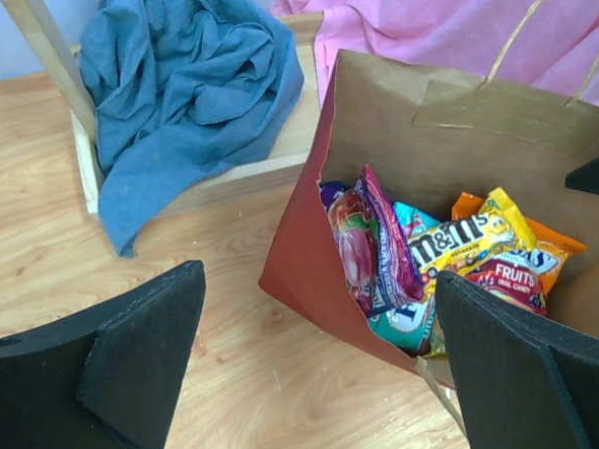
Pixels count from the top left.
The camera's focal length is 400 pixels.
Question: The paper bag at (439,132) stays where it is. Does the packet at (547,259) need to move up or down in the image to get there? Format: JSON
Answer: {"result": "up"}

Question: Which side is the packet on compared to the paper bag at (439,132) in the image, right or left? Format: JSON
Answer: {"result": "right"}

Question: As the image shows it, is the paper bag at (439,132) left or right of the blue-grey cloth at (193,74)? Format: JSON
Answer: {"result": "right"}

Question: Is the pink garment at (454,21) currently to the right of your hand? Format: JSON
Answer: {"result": true}

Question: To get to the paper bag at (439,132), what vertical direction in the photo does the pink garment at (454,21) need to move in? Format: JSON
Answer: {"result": "down"}

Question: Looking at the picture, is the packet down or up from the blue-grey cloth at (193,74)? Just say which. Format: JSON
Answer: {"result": "down"}

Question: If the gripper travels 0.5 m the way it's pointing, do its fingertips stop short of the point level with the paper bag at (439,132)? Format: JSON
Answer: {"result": false}

